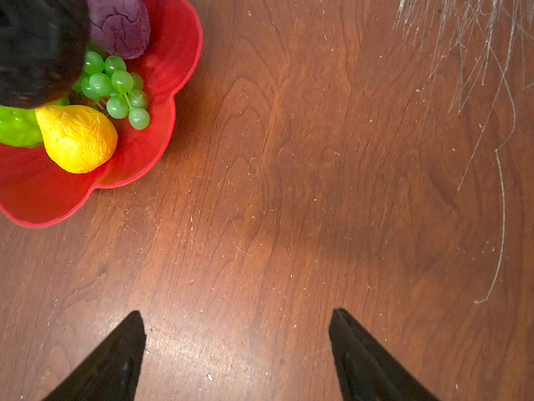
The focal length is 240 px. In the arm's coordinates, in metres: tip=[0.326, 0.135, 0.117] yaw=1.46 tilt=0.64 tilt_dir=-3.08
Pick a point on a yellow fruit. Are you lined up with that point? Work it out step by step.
Yellow fruit: at (77, 139)
Spot straight below the gripper: (252, 273)
Offset right in the image ≈ -0.137 m
Offset up in the image ≈ 0.101 m
Image right, in the arm's axes = (cos(yaw), sin(yaw)) = (cos(1.46), sin(1.46)) = (0.111, 0.994)
Image up, in the arm's axes = (-sin(yaw), cos(yaw)) = (-0.994, 0.111)
Move = offset right · image right + offset up · image up = -0.137 · (0.111, 0.994) + 0.101 · (-0.994, 0.111) = (-0.116, -0.125) m
Goal = tip + move = (0.326, 0.135) + (-0.116, -0.125) = (0.210, 0.010) m
Length of the move = √((-0.116)² + (-0.125)²) = 0.171 m
Lined up (within 0.02 m)? 0.171 ≥ 0.02, so no
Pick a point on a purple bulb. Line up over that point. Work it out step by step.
Purple bulb: at (119, 22)
Spot straight below the gripper: (252, 273)
Offset right in the image ≈ -0.109 m
Offset up in the image ≈ 0.198 m
Image right, in the arm's axes = (cos(yaw), sin(yaw)) = (cos(1.46), sin(1.46)) = (0.111, 0.994)
Image up, in the arm's axes = (-sin(yaw), cos(yaw)) = (-0.994, 0.111)
Move = offset right · image right + offset up · image up = -0.109 · (0.111, 0.994) + 0.198 · (-0.994, 0.111) = (-0.209, -0.086) m
Goal = tip + move = (0.326, 0.135) + (-0.209, -0.086) = (0.117, 0.049) m
Length of the move = √((-0.209)² + (-0.086)²) = 0.226 m
Lined up already (within 0.02 m)? 0.226 ≥ 0.02, so no
